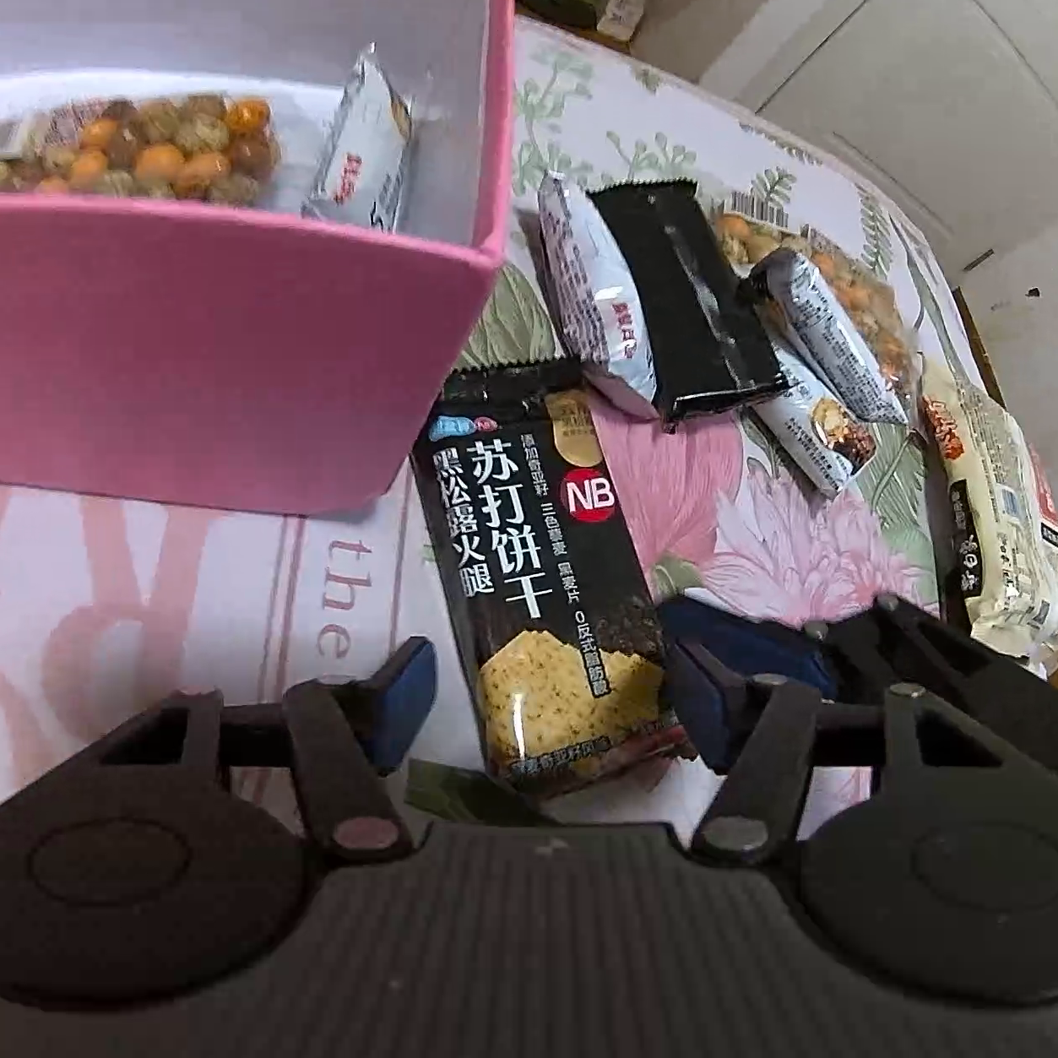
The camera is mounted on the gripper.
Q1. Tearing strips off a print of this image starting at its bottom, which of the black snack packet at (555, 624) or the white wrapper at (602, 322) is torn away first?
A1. The black snack packet

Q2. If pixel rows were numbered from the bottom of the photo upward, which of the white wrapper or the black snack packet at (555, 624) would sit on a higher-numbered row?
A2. The white wrapper

